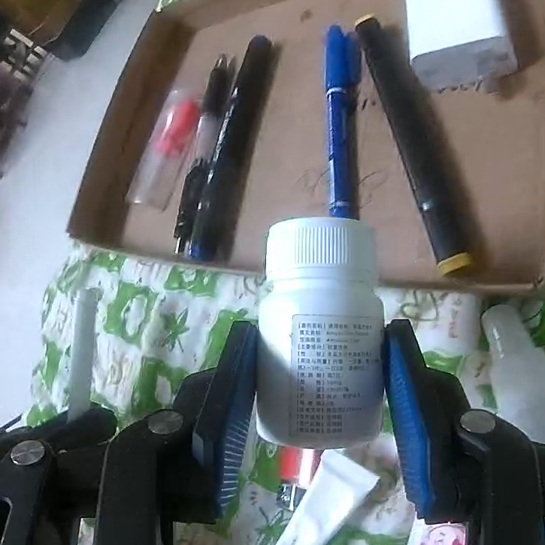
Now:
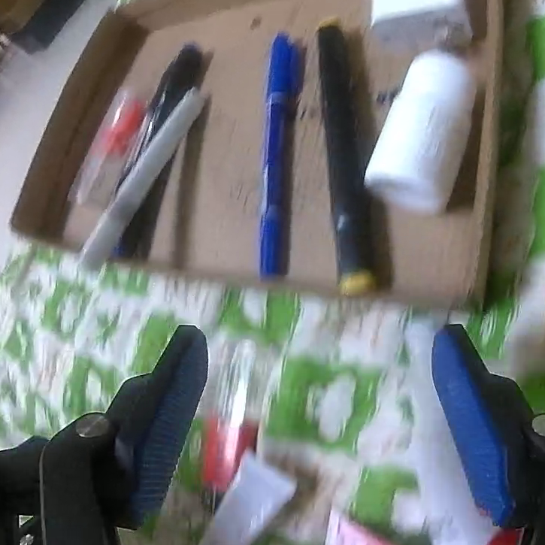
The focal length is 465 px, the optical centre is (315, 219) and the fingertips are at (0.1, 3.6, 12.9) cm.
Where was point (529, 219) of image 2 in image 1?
out of view
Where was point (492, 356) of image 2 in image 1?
out of view
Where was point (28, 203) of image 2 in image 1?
[85, 208]
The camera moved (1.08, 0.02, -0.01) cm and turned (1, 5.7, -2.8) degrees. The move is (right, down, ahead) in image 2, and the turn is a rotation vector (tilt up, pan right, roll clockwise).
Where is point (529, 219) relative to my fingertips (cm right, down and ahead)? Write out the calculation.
Same point in image 1: out of view, so can't triangulate
Depth ≈ 15.8 cm
Right of the camera ≈ 7.9 cm
Down from the camera ≈ 0.0 cm
Offset = (right, down, depth) - fingertips = (7.9, 0.0, 15.8) - (0.1, 3.6, 12.9) = (7.8, -3.6, 2.9) cm
Between the fingers? no
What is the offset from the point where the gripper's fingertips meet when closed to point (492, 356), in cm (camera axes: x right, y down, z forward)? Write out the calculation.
Same point in image 1: out of view, so can't triangulate
Depth ≈ 14.6 cm
Right of the camera ≈ 6.1 cm
Down from the camera ≈ 4.7 cm
Offset = (right, down, depth) - fingertips = (6.1, 4.7, 14.6) - (0.1, 3.6, 12.9) = (6.0, 1.1, 1.7) cm
Between the fingers? no
